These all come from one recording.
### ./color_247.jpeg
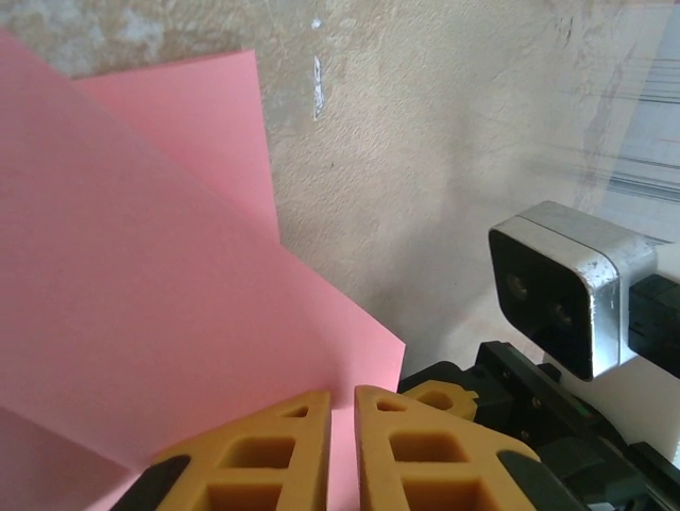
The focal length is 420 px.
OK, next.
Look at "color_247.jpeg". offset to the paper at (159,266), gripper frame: Left 28 millimetres, up 42 millimetres and back 12 millimetres
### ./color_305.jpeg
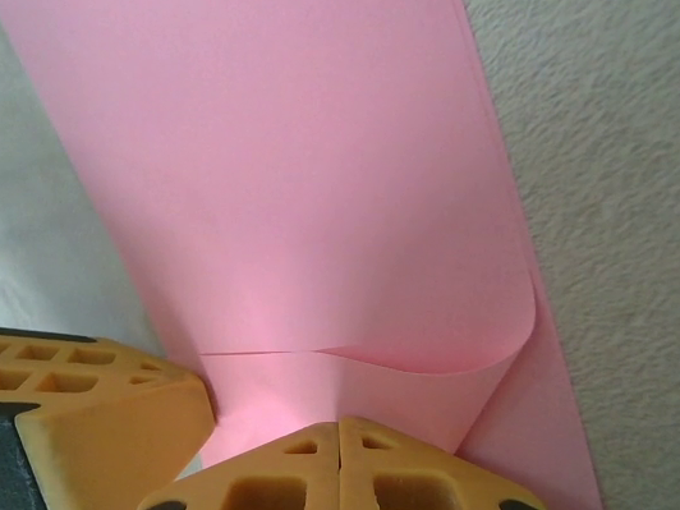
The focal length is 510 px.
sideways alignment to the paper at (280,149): Left 9 millimetres
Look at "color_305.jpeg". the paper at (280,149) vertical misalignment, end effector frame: Up 54 millimetres
